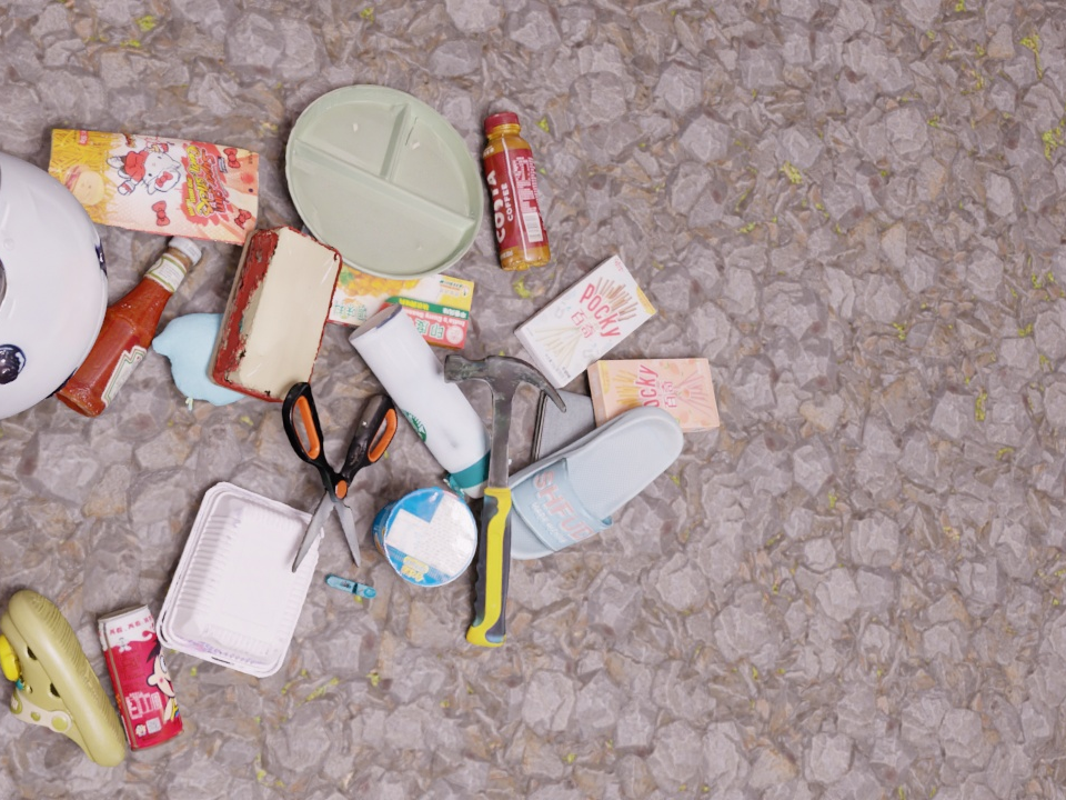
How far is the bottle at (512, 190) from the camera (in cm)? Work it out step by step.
Endpoints: (498, 111), (527, 268)
Physical size ≈ 18.2 cm
Size in the image = √((527 − 498)² + (268 − 111)²) = 160 px
Focal length ≈ 1020 px
Distance = focal length × physical size ÷ size in the image = 1020 × 18.2 ÷ 160 = 116.0 cm
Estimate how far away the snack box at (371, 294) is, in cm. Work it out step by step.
Endpoints: (335, 288), (470, 317)
Physical size ≈ 15.2 cm
Size in the image = √((470 − 335)² + (317 − 288)²) = 138 px
Distance = focal length × physical size ÷ size in the image = 1020 × 15.2 ÷ 138 = 112.3 cm
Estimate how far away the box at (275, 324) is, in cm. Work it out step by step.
Endpoints: (301, 232), (252, 396)
Physical size ≈ 17.1 cm
Size in the image = √((301 − 252)² + (396 − 232)²) = 171 px
Distance = focal length × physical size ÷ size in the image = 1020 × 17.1 ÷ 171 = 102.0 cm
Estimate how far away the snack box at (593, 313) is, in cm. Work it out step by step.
Endpoints: (534, 361), (637, 282)
Physical size ≈ 15.1 cm
Size in the image = √((637 − 534)² + (361 − 282)²) = 130 px
Distance = focal length × physical size ÷ size in the image = 1020 × 15.1 ÷ 130 = 118.5 cm
